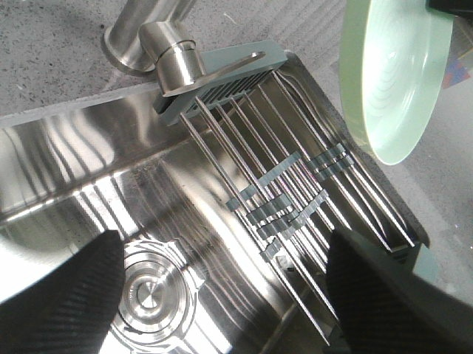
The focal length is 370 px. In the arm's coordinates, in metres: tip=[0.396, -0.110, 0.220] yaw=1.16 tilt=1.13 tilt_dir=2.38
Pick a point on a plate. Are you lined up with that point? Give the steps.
Plate: at (395, 47)
Where the gripper would land, going straight down: below the picture
Error right in the picture ≈ 0.136 m
Error up in the picture ≈ 0.190 m
Picture right, in the arm's axes = (cos(yaw), sin(yaw)) = (cos(1.16), sin(1.16)) = (0.399, 0.917)
Picture up, in the arm's axes = (-sin(yaw), cos(yaw)) = (-0.917, 0.399)
Move = error right × picture right + error up × picture up = 0.136 × (0.399, 0.917) + 0.190 × (-0.917, 0.399) = (-0.120, 0.201) m
New position = tip + move = (0.396, -0.110) + (-0.120, 0.201) = (0.276, 0.091) m
Length of the move = √((-0.120)² + 0.201²) = 0.234 m
Lined up (within 0.02 m)? 0.234 ≥ 0.02, so no
